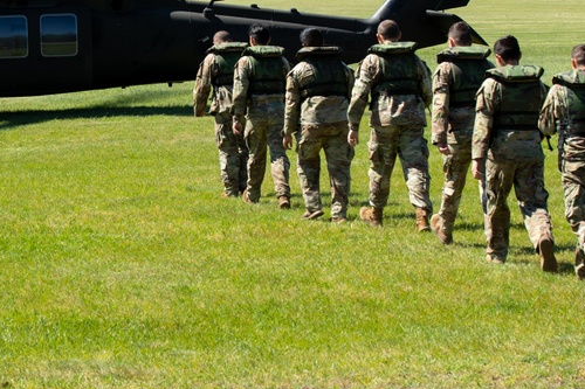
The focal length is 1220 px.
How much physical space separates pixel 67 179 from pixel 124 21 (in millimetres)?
6773

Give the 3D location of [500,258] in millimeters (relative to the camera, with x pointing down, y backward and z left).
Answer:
(523, -10324, -1701)

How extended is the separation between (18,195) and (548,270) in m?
6.35

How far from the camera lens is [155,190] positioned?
45.9 ft

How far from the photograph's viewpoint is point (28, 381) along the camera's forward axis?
282 inches

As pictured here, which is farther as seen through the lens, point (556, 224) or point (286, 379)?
point (556, 224)

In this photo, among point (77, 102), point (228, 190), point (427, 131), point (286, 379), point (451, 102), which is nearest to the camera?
point (286, 379)

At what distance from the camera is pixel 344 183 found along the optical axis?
1210 cm

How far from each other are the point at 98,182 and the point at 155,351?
7000 millimetres

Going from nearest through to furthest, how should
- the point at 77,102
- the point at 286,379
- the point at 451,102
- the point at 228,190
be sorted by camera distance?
1. the point at 286,379
2. the point at 451,102
3. the point at 228,190
4. the point at 77,102

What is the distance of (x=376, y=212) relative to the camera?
467 inches

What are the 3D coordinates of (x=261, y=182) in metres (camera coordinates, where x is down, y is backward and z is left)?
(-0.13, -13.17, 0.33)

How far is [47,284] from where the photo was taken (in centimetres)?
958

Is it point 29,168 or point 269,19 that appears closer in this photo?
point 29,168

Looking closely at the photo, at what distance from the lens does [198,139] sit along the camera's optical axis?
18587 mm

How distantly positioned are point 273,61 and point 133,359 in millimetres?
5807

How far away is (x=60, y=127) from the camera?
66.2 feet

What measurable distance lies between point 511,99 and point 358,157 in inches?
283

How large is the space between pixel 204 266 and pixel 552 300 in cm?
283

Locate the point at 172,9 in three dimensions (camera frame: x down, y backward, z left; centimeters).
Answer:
(-323, -2116, 209)

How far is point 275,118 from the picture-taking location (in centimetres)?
1282

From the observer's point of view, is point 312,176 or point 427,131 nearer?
point 312,176

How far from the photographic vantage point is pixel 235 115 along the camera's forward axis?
1283cm
